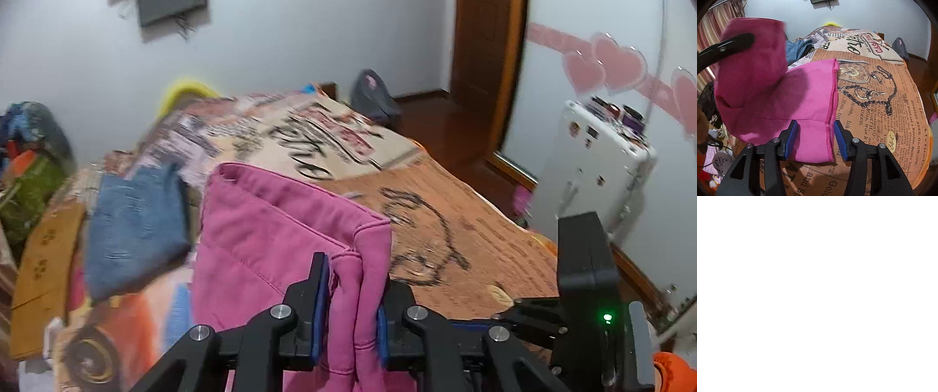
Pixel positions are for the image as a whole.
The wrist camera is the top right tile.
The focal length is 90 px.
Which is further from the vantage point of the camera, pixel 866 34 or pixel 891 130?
pixel 866 34

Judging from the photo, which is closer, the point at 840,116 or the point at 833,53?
the point at 840,116

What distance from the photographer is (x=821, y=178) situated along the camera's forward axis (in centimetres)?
7.5

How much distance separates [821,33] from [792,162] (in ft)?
2.60

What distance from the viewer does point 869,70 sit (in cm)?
25.5

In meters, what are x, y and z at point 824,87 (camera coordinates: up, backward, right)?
(0.023, -0.164, 0.018)

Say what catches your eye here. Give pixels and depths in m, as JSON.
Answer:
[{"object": "pink pants", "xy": [790, 96], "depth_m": 0.157}, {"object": "printed bedspread", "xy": [885, 105], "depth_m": 0.151}]

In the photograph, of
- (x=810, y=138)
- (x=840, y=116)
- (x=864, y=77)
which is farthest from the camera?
(x=864, y=77)

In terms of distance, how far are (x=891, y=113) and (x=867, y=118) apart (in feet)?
0.24

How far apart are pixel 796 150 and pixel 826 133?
0.136 ft

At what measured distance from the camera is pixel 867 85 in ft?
0.65

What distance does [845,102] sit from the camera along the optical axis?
0.15 m

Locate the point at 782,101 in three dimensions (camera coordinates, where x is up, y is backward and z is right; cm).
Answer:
(-0.2, -15.3, -5.6)

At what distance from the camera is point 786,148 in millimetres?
68

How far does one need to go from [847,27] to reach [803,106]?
1.61m

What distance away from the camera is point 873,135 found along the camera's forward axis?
112 millimetres

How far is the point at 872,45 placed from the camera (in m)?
0.32

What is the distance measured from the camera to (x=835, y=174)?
7.8 cm
